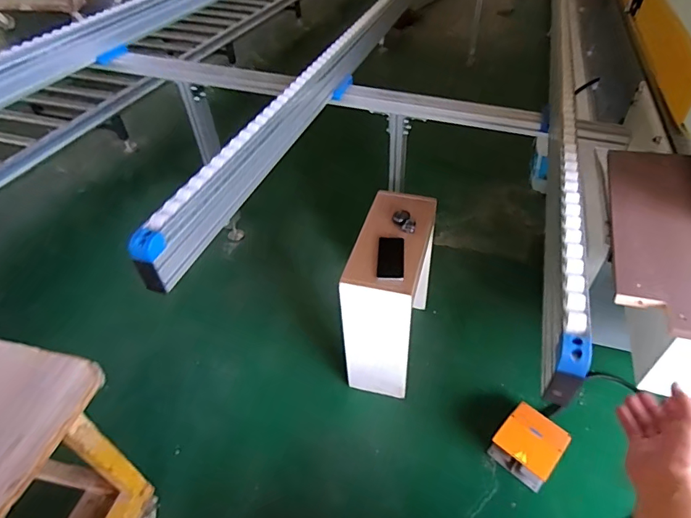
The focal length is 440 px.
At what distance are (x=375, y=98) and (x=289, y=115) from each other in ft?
1.399

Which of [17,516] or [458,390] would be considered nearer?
[17,516]

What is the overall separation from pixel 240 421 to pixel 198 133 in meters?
1.061

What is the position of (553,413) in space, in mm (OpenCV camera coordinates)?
(672, 500, 1368)

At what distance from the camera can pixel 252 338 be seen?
1863mm

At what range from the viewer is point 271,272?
2018 millimetres

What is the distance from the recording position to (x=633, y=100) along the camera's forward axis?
117.9 cm

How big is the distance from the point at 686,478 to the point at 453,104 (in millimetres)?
1249

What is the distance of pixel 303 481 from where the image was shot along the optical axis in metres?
1.294

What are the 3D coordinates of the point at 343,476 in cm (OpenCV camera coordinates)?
(-0.3, 64.1, 130.8)

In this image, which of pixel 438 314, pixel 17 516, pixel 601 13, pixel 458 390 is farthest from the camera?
pixel 601 13

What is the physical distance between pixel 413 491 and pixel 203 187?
3.336ft

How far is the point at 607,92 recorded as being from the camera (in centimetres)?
165.0

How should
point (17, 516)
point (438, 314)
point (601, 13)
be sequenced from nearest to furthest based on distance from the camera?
point (17, 516) → point (438, 314) → point (601, 13)

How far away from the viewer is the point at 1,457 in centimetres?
77.7

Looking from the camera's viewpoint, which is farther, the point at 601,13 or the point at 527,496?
the point at 601,13

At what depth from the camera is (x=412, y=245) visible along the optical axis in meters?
1.246

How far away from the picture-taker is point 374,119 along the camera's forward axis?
2.219m

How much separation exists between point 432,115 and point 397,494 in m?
1.166

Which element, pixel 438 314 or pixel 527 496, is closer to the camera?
pixel 527 496

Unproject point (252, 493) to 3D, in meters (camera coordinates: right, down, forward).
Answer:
(-0.264, 0.673, 1.307)

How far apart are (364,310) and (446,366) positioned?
0.524m

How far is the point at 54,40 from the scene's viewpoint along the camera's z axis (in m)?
1.542
